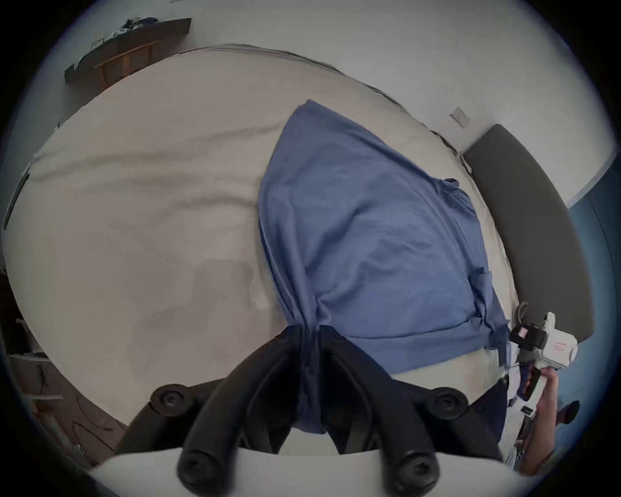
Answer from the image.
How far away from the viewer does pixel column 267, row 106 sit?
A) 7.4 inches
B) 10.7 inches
B) 10.7 inches
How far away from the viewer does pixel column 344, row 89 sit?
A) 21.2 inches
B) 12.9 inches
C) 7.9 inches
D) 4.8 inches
A) 21.2 inches
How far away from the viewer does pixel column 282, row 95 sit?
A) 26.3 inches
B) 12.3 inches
B) 12.3 inches
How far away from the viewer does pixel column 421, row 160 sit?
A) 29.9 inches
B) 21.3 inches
B) 21.3 inches
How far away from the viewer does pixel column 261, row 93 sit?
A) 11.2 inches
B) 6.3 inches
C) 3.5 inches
A) 11.2 inches
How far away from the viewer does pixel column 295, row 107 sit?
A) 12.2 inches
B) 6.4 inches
A) 12.2 inches
